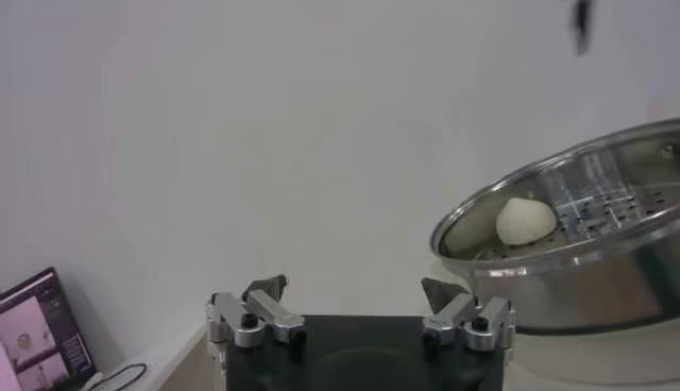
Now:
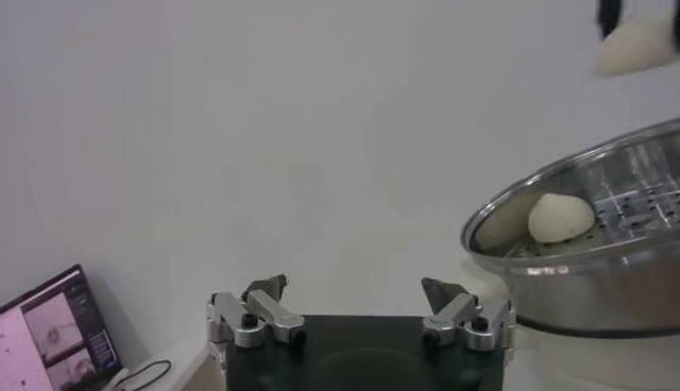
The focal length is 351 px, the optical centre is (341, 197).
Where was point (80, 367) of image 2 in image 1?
[53, 371]
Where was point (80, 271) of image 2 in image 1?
[53, 274]
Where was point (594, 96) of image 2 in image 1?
[561, 105]
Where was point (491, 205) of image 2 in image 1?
[460, 209]
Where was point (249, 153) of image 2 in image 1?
[228, 156]
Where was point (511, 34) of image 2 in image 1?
[484, 44]
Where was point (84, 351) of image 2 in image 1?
[57, 355]
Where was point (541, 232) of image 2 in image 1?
[508, 234]
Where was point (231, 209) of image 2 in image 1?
[209, 212]
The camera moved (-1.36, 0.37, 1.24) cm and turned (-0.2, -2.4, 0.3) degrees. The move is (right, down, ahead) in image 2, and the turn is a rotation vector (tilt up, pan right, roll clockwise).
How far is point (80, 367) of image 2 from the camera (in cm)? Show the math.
Same point in image 1: (53, 371)
Lens distortion: small
Corrected for the turn = (53, 371) rotated by (0.2, 2.4, -0.3) degrees = (78, 365)
Parallax in x = 78 − 80 = -2 px, too small to triangulate
Depth ≈ 73.9 cm
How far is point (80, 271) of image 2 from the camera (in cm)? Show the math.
Same point in image 1: (53, 274)
Lens distortion: small
Corrected for the turn = (53, 274) rotated by (0.2, 2.4, -0.3) degrees = (77, 272)
Parallax in x = 77 − 80 = -3 px, too small to triangulate
Depth ≈ 75.0 cm
